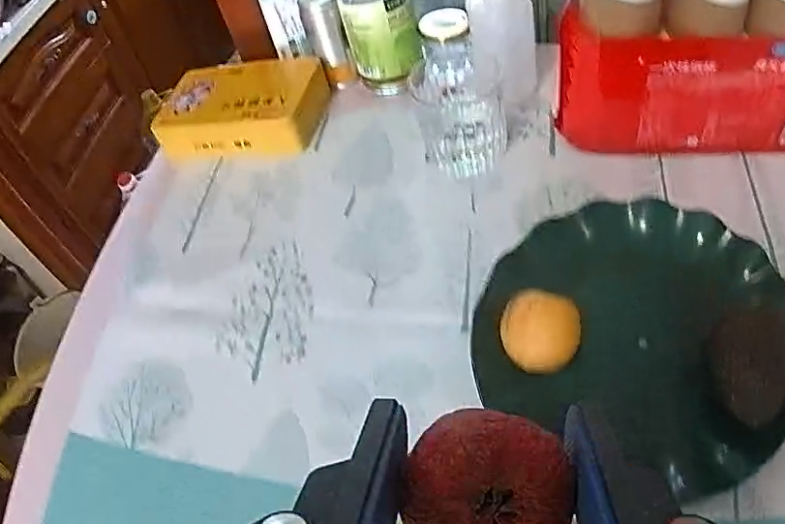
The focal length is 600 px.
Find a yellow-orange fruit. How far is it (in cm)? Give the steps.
Position in the image: (541, 329)
Endpoints: (499, 328), (581, 336)
Apparent size = √((581 - 499)² + (336 - 328)²) = 82 px
Actual size ≈ 5.5 cm
Depth = focal length · actual size / apparent size = 600 · 5.5 / 82 = 40.2 cm
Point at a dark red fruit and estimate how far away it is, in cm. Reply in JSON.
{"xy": [488, 506], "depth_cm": 10.0}
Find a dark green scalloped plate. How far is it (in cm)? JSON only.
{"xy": [646, 291], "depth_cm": 44.0}
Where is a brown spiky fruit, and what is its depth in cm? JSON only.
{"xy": [757, 363], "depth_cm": 34.4}
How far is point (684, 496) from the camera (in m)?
0.33
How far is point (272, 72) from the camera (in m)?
0.59
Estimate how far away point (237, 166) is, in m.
0.58
